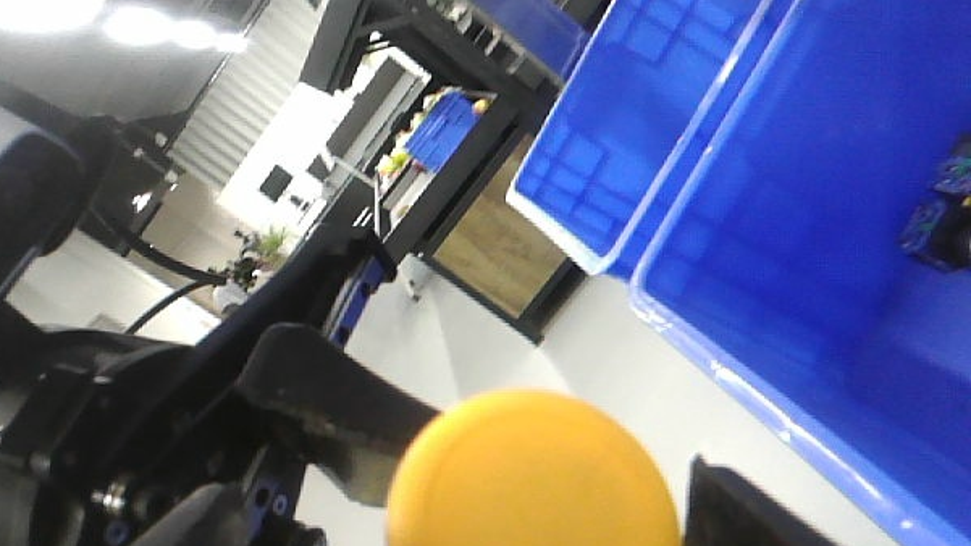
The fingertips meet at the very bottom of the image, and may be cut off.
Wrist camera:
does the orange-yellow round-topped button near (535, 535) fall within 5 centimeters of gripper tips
Yes
